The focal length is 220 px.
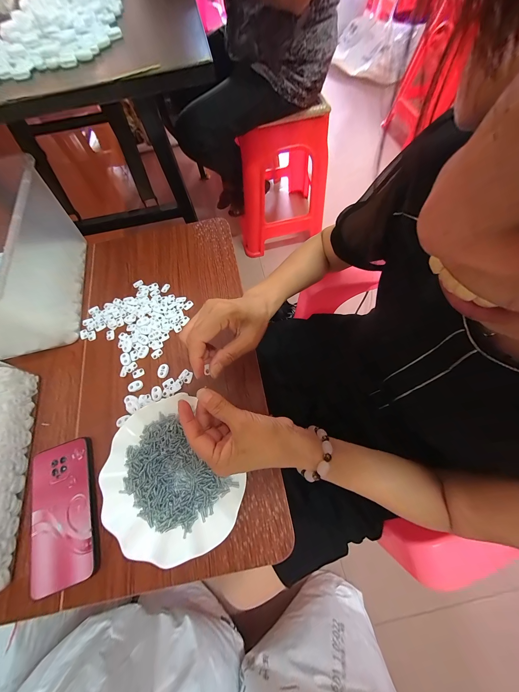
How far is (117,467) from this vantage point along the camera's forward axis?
0.296m

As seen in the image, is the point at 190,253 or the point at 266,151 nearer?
the point at 190,253

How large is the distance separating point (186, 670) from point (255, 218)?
1.269 metres

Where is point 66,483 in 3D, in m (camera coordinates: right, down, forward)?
(-0.262, 0.187, 0.300)

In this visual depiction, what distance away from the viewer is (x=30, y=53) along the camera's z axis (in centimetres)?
29.2

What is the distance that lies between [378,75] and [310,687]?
2930mm

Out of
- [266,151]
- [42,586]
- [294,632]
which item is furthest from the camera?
[266,151]

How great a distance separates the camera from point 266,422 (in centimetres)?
22.3

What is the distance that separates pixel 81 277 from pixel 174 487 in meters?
0.420

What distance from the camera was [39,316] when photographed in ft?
1.185

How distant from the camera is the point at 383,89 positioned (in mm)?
1603

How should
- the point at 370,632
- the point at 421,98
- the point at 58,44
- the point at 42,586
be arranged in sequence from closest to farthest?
the point at 42,586 < the point at 58,44 < the point at 370,632 < the point at 421,98

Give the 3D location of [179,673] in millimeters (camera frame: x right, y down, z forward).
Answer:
(-145, 596, 402)

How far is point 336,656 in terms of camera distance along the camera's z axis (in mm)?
464

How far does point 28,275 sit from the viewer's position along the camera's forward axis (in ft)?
1.228

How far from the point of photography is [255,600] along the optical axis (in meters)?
0.344

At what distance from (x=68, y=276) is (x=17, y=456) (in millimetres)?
305

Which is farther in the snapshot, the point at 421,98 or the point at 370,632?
the point at 421,98

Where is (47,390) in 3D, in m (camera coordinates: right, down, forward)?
(-0.345, 0.072, 0.360)

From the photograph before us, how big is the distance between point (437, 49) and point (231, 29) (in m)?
1.332

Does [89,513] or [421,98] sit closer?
[89,513]

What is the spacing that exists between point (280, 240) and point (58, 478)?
1.138m

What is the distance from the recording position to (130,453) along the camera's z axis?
0.299m
